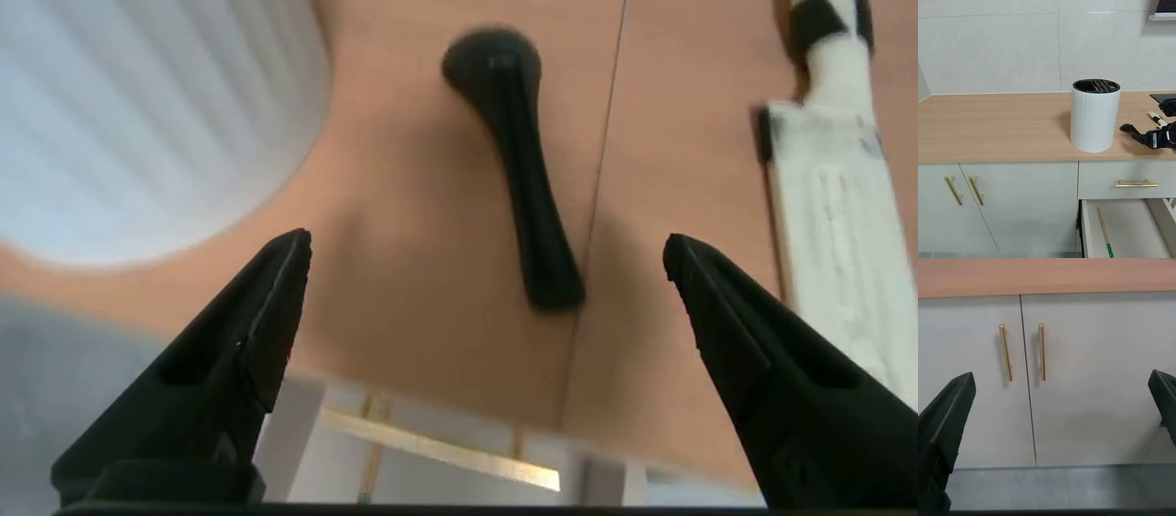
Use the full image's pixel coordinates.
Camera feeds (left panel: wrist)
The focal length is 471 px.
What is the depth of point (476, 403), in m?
0.154
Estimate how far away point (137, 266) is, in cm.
17.5
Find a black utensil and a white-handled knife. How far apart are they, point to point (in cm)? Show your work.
Black utensil: at (516, 170), depth ≈ 18.4 cm
White-handled knife: at (838, 230), depth ≈ 16.7 cm
Difference across the image ≈ 11.6 cm
Depth difference = 18.4 - 16.7 = 1.7 cm
Straight-line distance = √(difference across the image² + depth difference²) = √(11.6² + 1.7²) = 11.7 cm
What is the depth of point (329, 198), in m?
0.192
